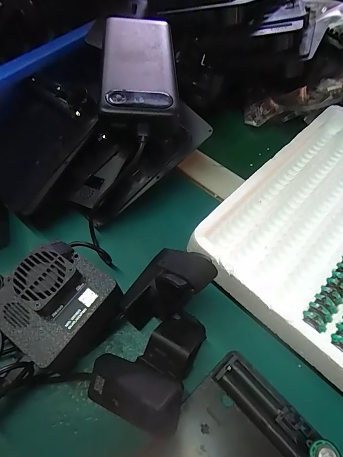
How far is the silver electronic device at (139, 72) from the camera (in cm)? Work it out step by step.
Edge pixels: (139, 19), (139, 114)
Physical size ≈ 9.2 cm
Apparent size = 114 - 19 = 95 px
Focal length ≈ 290 px
Distance from the camera = focal length * physical size / apparent size = 290 * 9.2 / 95 = 28.1 cm
